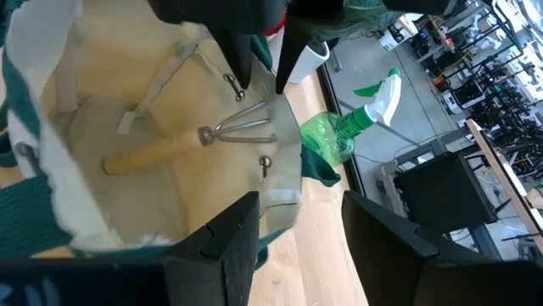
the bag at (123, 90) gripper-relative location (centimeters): left by 15.0 / up by 2.3 / forward by 16.2
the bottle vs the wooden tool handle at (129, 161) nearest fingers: wooden tool handle
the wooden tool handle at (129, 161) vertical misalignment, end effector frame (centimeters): down by 3.2
